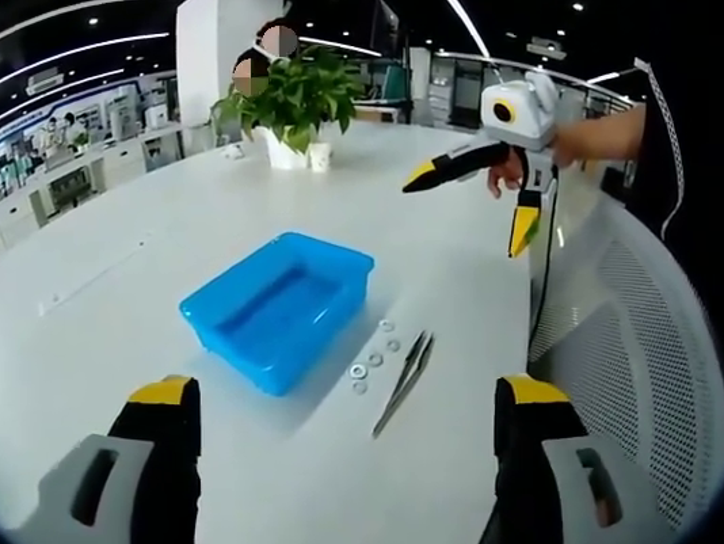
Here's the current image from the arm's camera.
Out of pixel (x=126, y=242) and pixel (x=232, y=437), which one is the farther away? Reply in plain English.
Pixel (x=126, y=242) is deeper.

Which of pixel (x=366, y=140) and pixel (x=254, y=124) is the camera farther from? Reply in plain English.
It would be pixel (x=366, y=140).

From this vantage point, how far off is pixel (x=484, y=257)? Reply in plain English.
Pixel (x=484, y=257) sits about 0.402 metres away.

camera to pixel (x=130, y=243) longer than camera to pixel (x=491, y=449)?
Yes

